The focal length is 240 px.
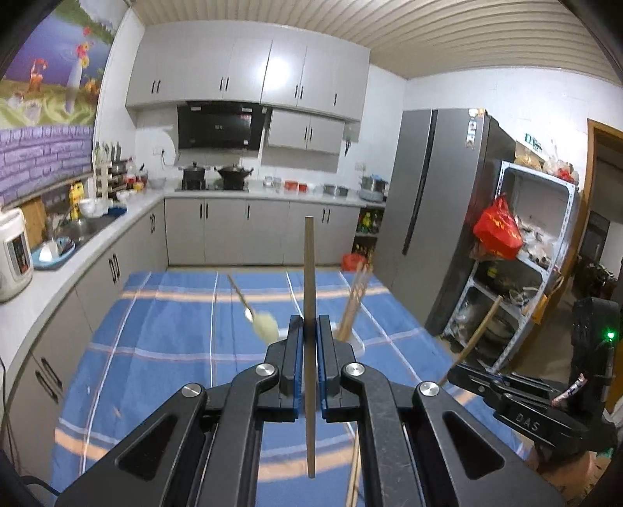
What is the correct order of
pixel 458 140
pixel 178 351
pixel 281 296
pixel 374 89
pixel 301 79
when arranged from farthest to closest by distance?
pixel 374 89
pixel 301 79
pixel 458 140
pixel 281 296
pixel 178 351

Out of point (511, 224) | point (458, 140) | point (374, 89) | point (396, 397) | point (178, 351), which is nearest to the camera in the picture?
point (396, 397)

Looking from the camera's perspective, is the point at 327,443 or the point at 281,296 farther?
the point at 281,296

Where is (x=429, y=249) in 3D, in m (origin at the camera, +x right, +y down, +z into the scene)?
(0.869, -0.078, 1.599)

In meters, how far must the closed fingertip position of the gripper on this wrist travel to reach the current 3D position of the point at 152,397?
0.36

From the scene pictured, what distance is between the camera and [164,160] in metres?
2.09

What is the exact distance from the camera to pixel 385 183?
99.10 inches

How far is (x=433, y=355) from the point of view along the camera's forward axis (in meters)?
0.49

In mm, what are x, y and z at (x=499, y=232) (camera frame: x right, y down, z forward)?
(971, -141, 943)

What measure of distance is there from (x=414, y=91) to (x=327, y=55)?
136.6 centimetres

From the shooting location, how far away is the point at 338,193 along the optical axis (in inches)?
103.97

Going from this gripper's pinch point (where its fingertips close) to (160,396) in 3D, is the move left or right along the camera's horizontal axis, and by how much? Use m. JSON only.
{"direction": "left", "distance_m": 0.249}

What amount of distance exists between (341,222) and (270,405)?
2.47 meters

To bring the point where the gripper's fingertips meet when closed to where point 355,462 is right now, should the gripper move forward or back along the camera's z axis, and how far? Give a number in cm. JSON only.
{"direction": "forward", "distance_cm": 12.4}

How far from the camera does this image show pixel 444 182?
1.42 m

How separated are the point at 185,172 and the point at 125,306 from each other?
1956 mm

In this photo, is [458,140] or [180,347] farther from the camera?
[458,140]

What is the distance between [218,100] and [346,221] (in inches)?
70.69

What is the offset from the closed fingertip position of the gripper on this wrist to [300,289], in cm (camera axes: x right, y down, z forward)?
(-2.7, 4.9, 55.8)

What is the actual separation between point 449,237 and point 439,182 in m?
0.40

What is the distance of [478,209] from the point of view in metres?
1.28

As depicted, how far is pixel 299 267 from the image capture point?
99.81 inches

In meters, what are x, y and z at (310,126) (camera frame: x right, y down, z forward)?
(0.006, -1.357, 2.181)

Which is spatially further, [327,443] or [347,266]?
[347,266]

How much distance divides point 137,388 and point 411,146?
7.009ft

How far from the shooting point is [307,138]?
87.99 inches

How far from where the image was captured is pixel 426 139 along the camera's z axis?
5.009ft
